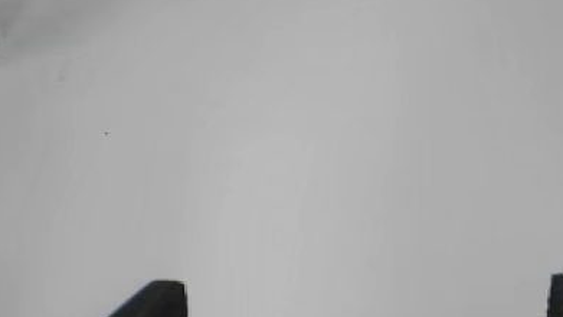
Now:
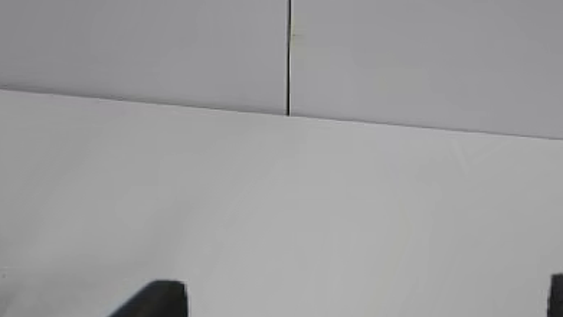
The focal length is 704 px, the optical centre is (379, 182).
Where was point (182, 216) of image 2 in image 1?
out of view
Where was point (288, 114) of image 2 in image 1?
out of view
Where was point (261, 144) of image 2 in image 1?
out of view
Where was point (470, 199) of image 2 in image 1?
out of view
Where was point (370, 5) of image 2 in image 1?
out of view
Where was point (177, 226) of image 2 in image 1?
out of view
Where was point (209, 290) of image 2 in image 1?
[229, 5]
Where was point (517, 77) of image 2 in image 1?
out of view
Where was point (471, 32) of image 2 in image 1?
out of view
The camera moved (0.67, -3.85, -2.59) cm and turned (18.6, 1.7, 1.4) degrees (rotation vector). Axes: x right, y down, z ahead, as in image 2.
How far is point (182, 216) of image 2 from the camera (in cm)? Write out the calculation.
Match in image 1: out of view, so can't triangulate
Depth: about 60.6 cm
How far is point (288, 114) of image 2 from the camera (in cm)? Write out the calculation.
Match in image 1: out of view, so can't triangulate
Depth: about 78.9 cm
